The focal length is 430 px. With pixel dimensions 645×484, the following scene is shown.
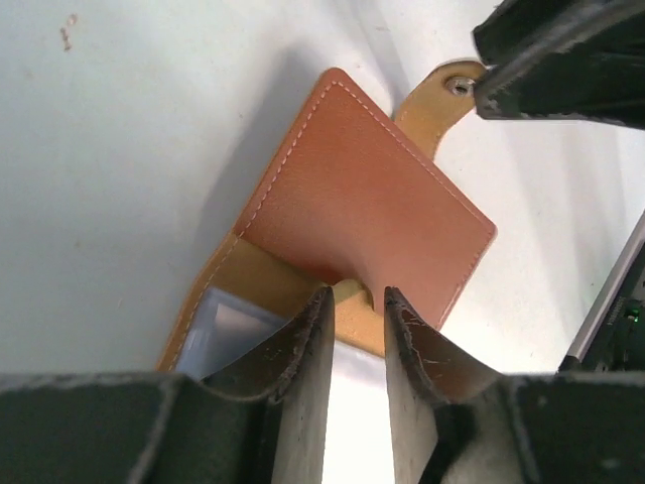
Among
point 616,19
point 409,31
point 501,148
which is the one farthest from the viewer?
point 501,148

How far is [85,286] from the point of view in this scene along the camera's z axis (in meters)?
0.11

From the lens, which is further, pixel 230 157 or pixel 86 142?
pixel 230 157

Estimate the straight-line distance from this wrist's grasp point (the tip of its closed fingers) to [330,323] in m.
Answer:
0.02

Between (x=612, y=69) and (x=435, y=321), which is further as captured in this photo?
(x=435, y=321)

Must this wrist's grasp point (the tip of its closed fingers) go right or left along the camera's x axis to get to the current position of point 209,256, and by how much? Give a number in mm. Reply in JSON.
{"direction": "left", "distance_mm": 45}

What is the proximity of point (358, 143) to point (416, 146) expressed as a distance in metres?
0.03

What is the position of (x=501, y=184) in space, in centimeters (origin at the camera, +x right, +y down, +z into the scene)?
(9.4, -3.0, 21.8)

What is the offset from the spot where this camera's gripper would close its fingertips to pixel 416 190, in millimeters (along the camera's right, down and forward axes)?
(23, -38, 10)

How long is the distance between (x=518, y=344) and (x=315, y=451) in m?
0.20

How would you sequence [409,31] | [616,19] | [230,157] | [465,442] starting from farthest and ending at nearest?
1. [409,31]
2. [230,157]
3. [616,19]
4. [465,442]

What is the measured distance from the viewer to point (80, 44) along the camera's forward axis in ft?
0.34

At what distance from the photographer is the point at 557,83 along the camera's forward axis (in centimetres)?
10.4

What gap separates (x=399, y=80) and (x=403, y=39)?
1.6 centimetres

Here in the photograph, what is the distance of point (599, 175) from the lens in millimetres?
296

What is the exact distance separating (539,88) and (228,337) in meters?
0.11

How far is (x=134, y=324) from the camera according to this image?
118 mm

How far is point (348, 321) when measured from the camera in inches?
6.13

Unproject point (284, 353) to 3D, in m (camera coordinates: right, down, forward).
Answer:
(-0.007, 0.022, 0.087)

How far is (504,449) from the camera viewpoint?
3.4cm

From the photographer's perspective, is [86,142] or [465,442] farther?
[86,142]

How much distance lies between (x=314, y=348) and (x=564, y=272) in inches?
9.64

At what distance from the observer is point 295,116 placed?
13.8 cm

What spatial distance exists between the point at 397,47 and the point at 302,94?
0.163 feet

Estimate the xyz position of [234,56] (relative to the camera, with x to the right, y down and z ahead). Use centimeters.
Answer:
(-2.5, -5.3, 12.7)

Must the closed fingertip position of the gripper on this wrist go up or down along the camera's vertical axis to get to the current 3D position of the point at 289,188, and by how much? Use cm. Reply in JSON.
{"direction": "up", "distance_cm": 3.5}

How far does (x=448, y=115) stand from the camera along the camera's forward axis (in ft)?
0.52
